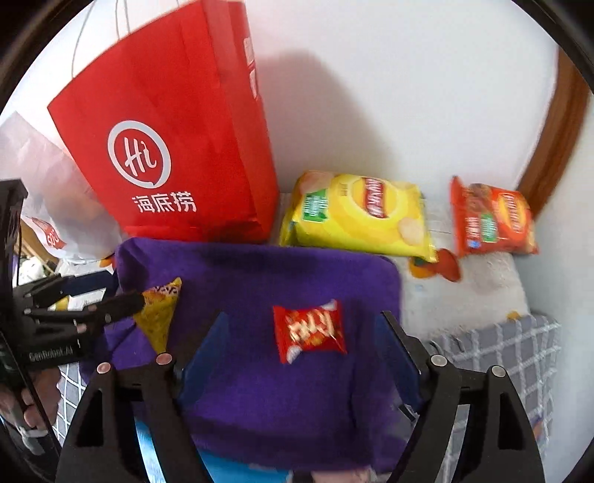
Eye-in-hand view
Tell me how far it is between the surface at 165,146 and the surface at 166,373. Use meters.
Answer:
About 0.180 meters
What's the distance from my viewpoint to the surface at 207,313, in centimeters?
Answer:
About 22.9 centimeters
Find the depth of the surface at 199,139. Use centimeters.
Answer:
About 15.4 centimeters
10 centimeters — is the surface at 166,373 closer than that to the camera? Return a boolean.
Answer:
True
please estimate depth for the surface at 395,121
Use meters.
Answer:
About 0.251 meters
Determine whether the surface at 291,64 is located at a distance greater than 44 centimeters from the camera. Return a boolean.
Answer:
False
